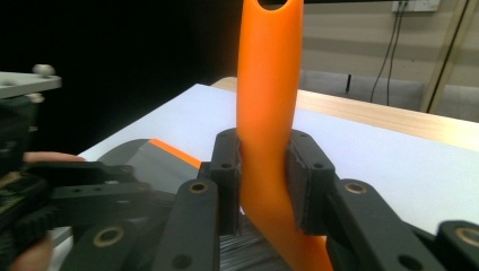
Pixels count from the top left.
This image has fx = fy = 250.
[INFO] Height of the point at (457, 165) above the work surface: 0 mm
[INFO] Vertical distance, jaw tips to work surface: 163 mm
